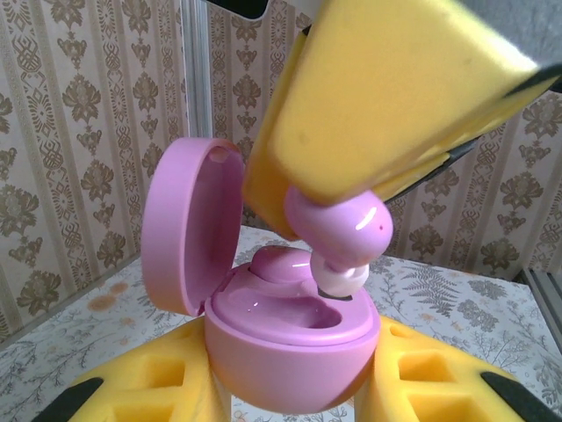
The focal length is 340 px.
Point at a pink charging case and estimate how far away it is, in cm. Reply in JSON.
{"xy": [291, 351], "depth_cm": 5.9}
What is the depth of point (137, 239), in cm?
70.4
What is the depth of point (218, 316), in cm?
6.8
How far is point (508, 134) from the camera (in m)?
0.60
